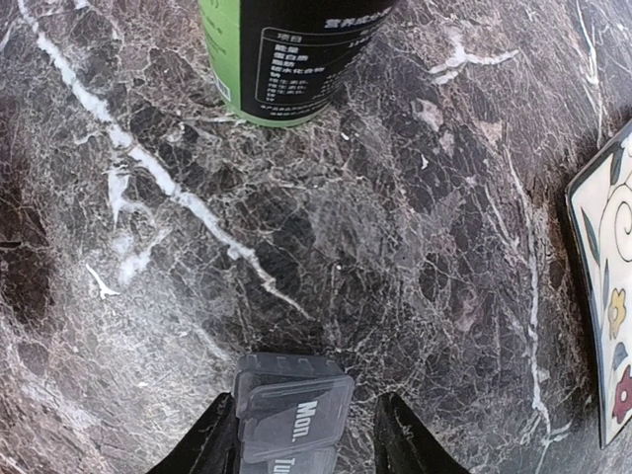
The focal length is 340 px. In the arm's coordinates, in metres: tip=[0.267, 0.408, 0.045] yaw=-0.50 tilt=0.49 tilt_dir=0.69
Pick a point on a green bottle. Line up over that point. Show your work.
Green bottle: pixel (283, 54)
Spot straight below the gripper: (305, 404)
Error right in the image ≈ -0.010 m
Error up in the image ≈ 0.091 m
Image right, in the arm's axes = (cos(yaw), sin(yaw)) = (cos(-0.50), sin(-0.50)) = (0.878, -0.479)
Image up, in the arm's axes = (-sin(yaw), cos(yaw)) = (0.479, 0.878)
Move = error right * image right + error up * image up = -0.010 * (0.878, -0.479) + 0.091 * (0.479, 0.878) = (0.035, 0.085) m
Goal = tip + move = (0.267, 0.408) + (0.035, 0.085) = (0.302, 0.493) m
Length of the move = sqrt(0.035^2 + 0.085^2) = 0.092 m
Lined up to begin with (within 0.02 m)? 0.092 >= 0.02, so no
